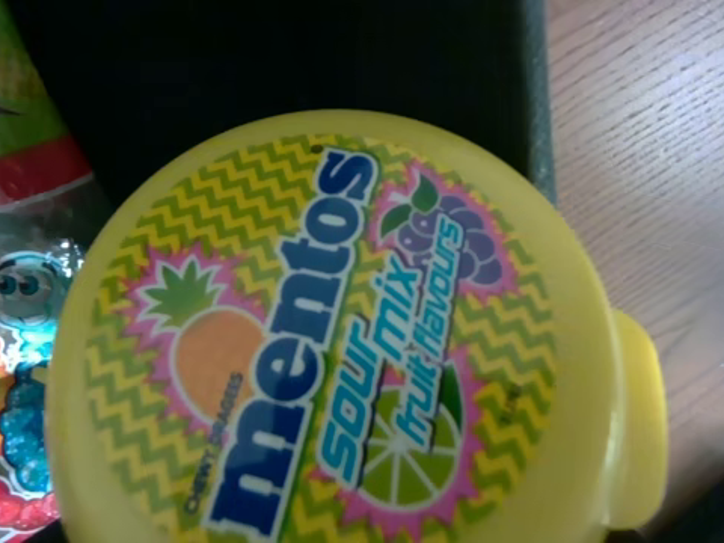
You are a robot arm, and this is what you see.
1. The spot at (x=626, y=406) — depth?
6.9 centimeters.
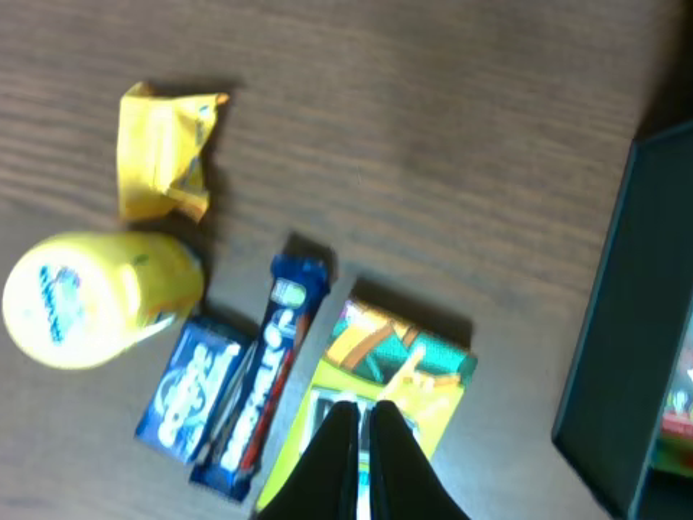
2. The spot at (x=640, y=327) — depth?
21.5 centimeters.
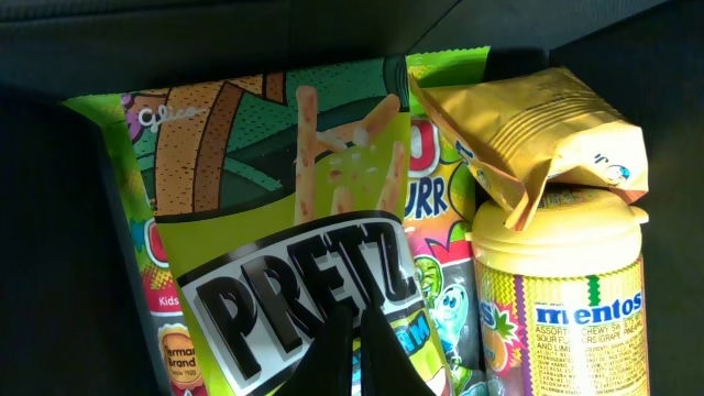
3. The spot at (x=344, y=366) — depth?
6.4 centimeters.
